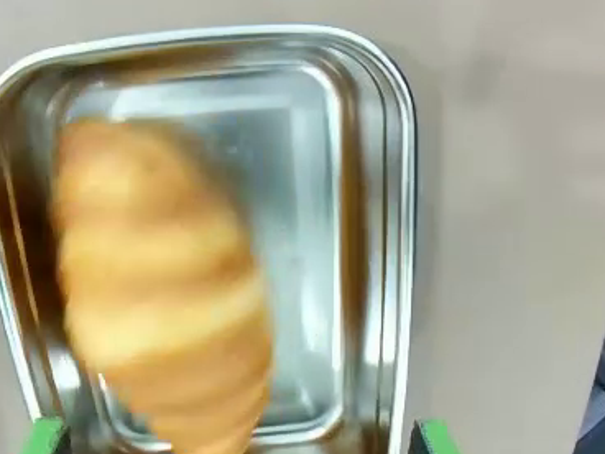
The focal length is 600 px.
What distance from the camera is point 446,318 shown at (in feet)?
0.825

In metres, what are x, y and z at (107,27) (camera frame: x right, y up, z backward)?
(-0.068, 0.072, -0.198)

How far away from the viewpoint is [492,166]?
0.232 meters

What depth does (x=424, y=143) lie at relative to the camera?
226mm

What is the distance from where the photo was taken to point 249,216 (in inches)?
8.97

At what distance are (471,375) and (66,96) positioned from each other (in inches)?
8.22

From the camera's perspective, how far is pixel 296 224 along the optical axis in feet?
0.753

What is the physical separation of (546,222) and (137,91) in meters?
0.174

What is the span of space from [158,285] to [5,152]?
0.205 ft

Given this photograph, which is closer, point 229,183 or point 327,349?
point 229,183

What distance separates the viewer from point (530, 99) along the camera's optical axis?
226 mm

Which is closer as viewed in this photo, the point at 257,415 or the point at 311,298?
the point at 257,415

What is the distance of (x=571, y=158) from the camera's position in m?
0.235

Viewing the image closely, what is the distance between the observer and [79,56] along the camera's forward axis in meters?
0.153

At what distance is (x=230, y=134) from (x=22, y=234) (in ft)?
0.271

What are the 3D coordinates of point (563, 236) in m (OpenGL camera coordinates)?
(0.115, -0.003, -0.246)

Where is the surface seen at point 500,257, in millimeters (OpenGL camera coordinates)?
(85, -12, -246)

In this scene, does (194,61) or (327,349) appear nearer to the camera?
(194,61)

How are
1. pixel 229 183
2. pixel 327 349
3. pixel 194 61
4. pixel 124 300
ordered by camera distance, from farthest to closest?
pixel 327 349
pixel 229 183
pixel 194 61
pixel 124 300

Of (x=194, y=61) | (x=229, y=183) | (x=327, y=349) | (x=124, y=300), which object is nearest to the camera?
(x=124, y=300)

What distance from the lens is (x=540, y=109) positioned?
227 millimetres

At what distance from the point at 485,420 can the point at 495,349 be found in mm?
40

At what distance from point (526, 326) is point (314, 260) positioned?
10.6 cm
